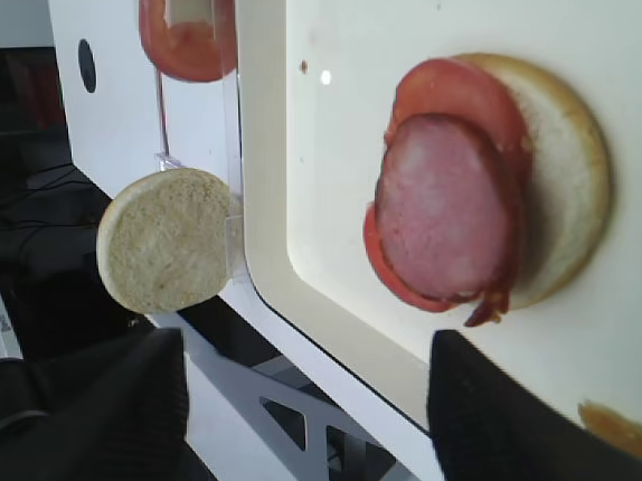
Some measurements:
> if the hand moves 40 cm straight ahead, does it still fall short of the tomato slice seen at (185, 49)
Answer in JSON.
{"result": false}
> Horizontal and vertical move so the jaws point at the tomato slice seen at (185, 49) in centimeters? Answer in JSON. Use signs: + is left and down.
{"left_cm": 6.3, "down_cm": -5.2}
